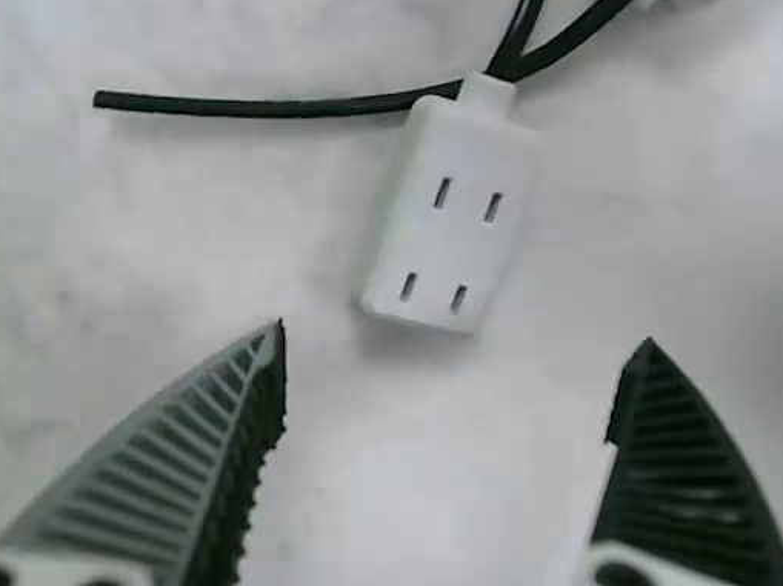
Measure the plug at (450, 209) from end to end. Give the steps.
Actual span ≈ 6.0 cm
Opposite edges: (416, 323), (491, 79)
Span in the image = √((491 − 416)² + (323 − 79)²) = 255 px
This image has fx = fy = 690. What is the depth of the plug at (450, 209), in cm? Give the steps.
Depth = focal length × actual span / span in the image = 690 × 6.0 / 255 = 16.2 cm
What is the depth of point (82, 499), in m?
0.084
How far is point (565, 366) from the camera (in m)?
0.172
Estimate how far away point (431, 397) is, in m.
0.179
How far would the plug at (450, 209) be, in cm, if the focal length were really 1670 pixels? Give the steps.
Depth = focal length × actual span / span in the image = 1670 × 6.0 / 255 = 39.3 cm
